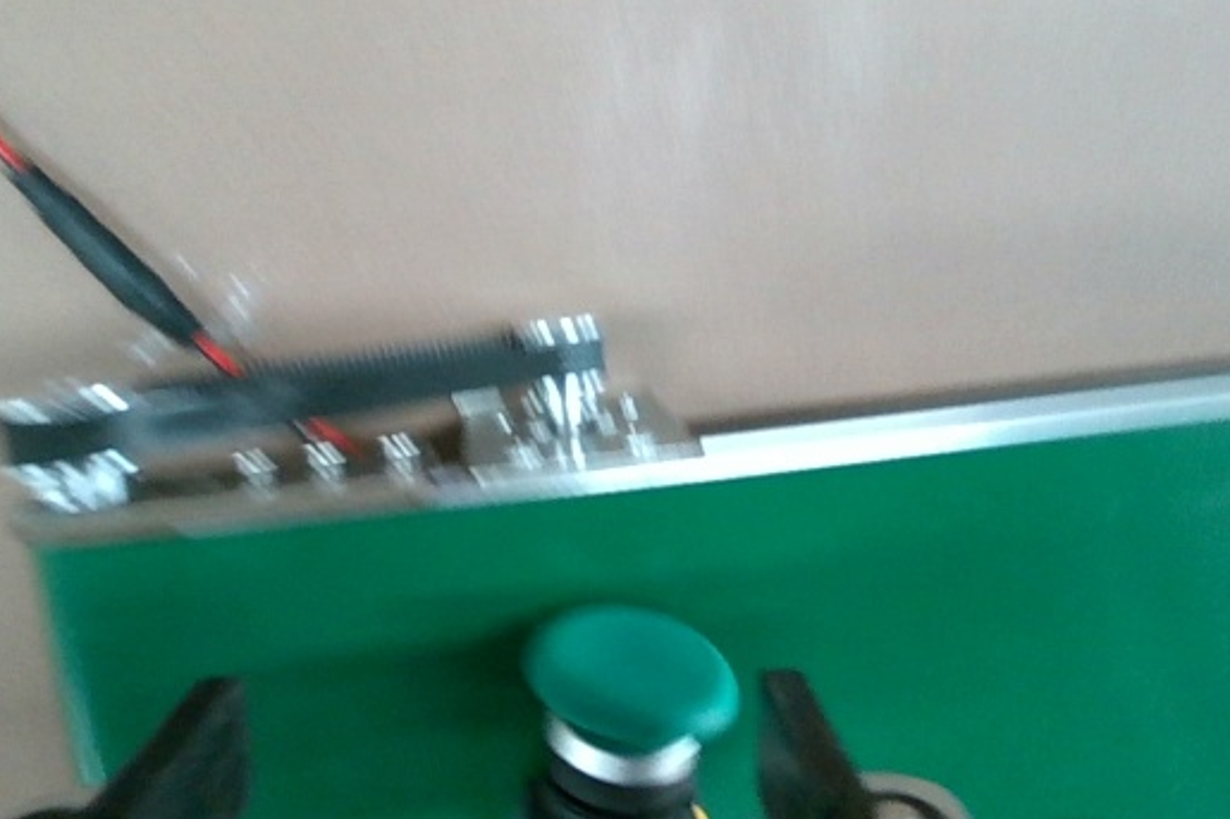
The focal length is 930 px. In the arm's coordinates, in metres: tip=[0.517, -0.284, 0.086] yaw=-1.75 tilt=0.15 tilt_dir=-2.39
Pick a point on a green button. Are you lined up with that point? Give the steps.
Green button: pixel (629, 674)
Where the gripper would land: (499, 635)
Error right in the image ≈ 0.024 m
Error up in the image ≈ -0.005 m
Image right, in the arm's axes = (cos(yaw), sin(yaw)) = (cos(-1.75), sin(-1.75)) = (-0.178, -0.984)
Image up, in the arm's axes = (-sin(yaw), cos(yaw)) = (0.984, -0.178)
Move = error right × image right + error up × image up = 0.024 × (-0.178, -0.984) + (-0.005) × (0.984, -0.178) = (-0.009, -0.023) m
Target = tip + move = (0.517, -0.284) + (-0.009, -0.023) = (0.508, -0.307) m
Length of the move = √((-0.009)² + (-0.023)²) = 0.025 m
Lined up (within 0.02 m)? 0.025 ≥ 0.02, so no
